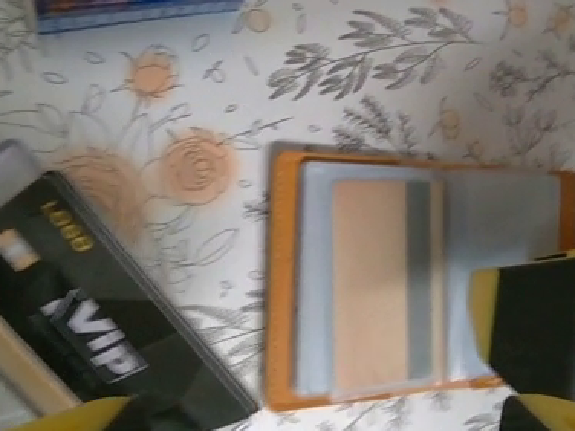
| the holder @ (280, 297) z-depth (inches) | 9.3 |
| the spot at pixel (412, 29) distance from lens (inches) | 10.4 |
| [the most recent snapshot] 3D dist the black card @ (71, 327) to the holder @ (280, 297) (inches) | 3.6 |
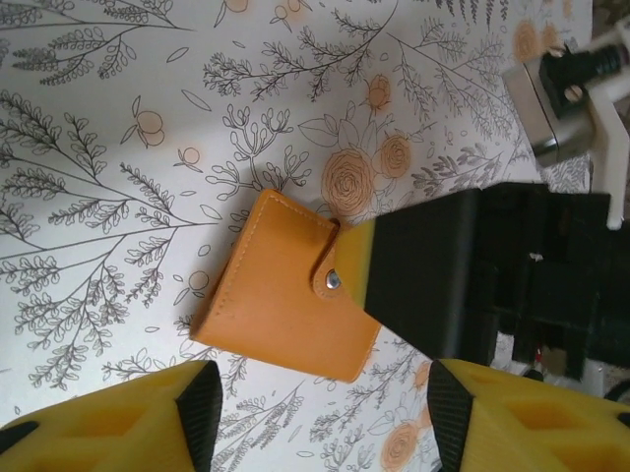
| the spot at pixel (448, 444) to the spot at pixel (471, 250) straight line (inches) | 2.5 |
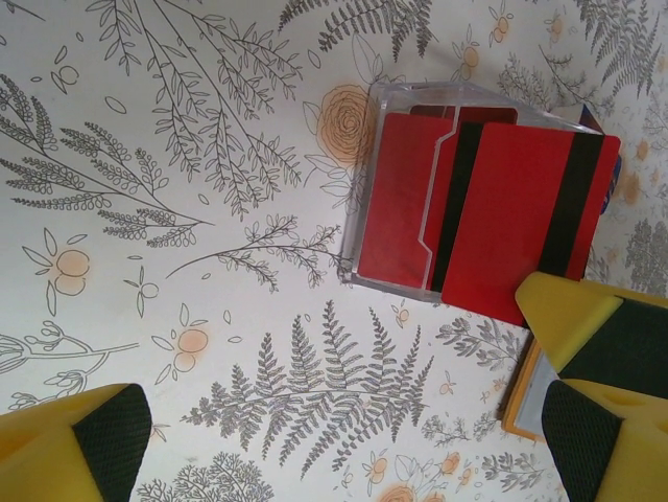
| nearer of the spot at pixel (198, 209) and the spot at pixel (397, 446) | spot at pixel (198, 209) |
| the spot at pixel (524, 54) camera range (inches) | 10.7 |
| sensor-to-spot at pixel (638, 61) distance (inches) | 14.1 |
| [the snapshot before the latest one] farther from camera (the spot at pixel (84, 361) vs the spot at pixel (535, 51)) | spot at pixel (535, 51) |
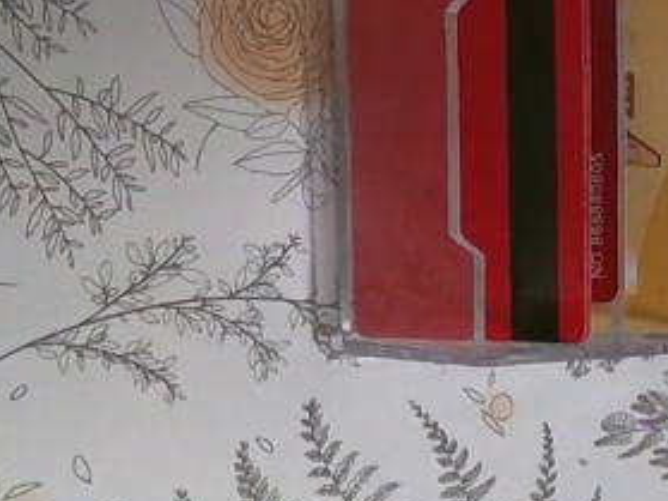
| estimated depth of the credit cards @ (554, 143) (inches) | 8.0 |
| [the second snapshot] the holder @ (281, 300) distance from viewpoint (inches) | 7.2 |
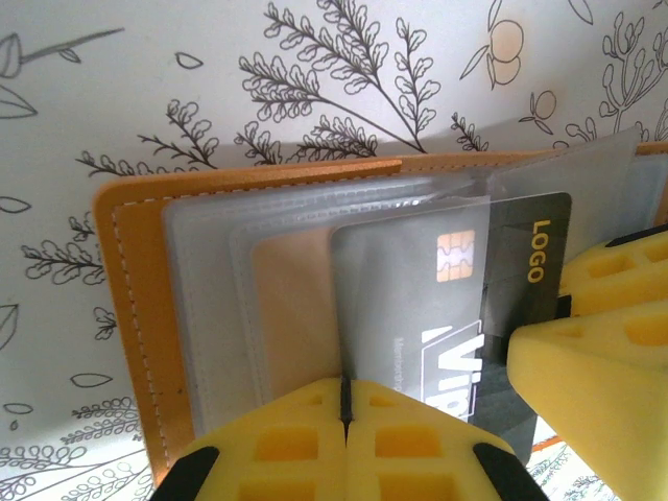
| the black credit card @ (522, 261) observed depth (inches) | 3.6 |
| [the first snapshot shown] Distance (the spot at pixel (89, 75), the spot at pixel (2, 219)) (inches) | 3.1 |
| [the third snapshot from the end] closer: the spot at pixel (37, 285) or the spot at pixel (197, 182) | spot at pixel (37, 285) |
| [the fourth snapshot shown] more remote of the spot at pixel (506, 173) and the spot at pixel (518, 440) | spot at pixel (518, 440) |
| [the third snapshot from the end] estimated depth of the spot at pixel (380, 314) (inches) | 9.4 |
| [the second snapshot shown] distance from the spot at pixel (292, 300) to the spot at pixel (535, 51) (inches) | 11.9 |
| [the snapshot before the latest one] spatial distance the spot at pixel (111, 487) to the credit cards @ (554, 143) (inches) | 4.9 |
